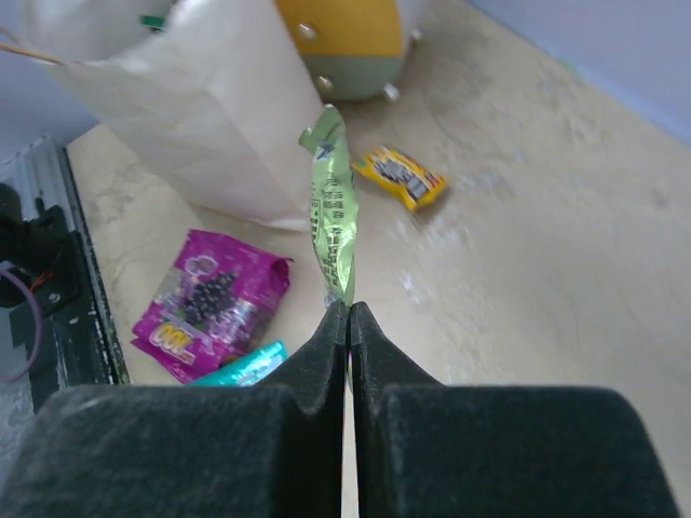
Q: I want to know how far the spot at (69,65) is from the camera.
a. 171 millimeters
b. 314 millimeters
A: b. 314 millimeters
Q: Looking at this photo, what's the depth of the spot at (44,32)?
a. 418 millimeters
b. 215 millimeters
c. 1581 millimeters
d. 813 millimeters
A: a. 418 millimeters
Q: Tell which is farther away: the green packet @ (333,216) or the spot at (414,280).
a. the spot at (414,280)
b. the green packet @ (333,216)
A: a. the spot at (414,280)
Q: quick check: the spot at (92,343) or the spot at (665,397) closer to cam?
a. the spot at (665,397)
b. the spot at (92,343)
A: a. the spot at (665,397)
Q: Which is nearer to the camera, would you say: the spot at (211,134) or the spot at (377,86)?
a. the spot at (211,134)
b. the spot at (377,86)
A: a. the spot at (211,134)
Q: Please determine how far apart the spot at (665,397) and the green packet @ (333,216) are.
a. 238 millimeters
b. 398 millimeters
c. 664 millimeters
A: b. 398 millimeters
